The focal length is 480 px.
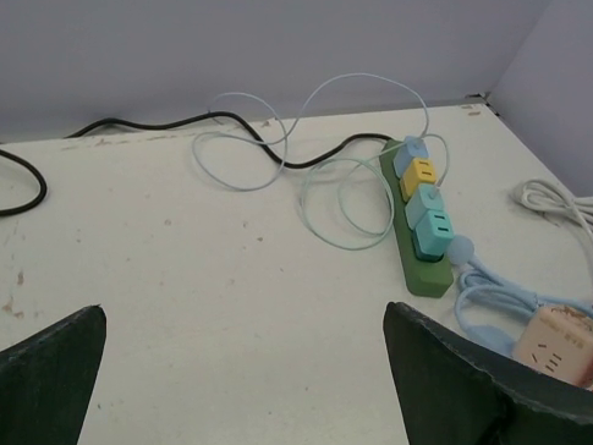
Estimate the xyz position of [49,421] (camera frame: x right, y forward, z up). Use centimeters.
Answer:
(-5.7, 10.5, -4.6)

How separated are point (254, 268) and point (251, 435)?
180 mm

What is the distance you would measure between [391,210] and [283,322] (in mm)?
223

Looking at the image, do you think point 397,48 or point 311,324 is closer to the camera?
point 311,324

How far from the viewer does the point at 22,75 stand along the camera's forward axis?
0.54m

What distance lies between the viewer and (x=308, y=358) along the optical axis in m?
0.47

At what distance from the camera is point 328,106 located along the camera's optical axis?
0.79 m

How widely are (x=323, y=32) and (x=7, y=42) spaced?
39.8cm

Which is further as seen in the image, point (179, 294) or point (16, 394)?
point (179, 294)

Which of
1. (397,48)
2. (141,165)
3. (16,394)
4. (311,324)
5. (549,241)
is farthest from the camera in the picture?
(397,48)

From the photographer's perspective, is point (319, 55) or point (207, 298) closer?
point (207, 298)

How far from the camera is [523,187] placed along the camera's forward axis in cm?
69.8

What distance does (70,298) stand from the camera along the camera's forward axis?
1.470 ft

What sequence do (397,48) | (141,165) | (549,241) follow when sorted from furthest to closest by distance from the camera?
(397,48)
(549,241)
(141,165)

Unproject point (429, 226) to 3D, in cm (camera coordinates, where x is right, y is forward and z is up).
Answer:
(14.7, 53.7, -0.5)

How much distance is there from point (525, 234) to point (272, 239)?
367 millimetres

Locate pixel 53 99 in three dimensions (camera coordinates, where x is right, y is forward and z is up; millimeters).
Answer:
(-306, 584, 155)

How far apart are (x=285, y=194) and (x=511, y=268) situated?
1.012 feet

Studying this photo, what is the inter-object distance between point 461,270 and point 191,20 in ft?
1.49

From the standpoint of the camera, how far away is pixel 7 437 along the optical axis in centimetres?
8.7

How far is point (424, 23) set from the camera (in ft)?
2.43

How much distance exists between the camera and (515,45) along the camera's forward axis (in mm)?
868

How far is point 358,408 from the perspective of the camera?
0.45 meters
